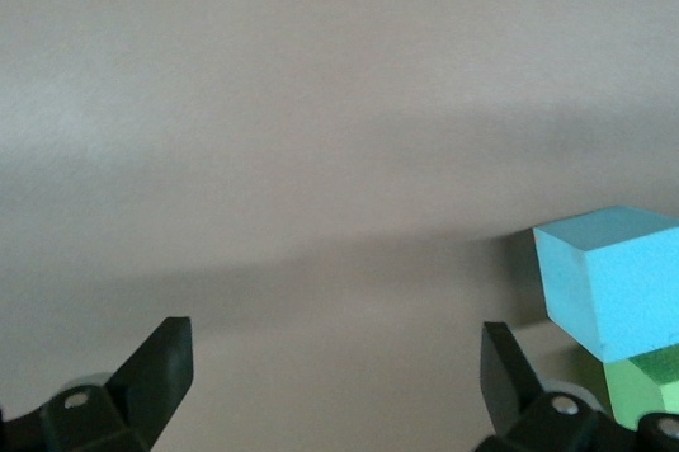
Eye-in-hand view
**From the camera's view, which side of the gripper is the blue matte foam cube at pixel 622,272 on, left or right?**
right

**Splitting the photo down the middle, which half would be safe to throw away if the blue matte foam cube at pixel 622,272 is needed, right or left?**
left

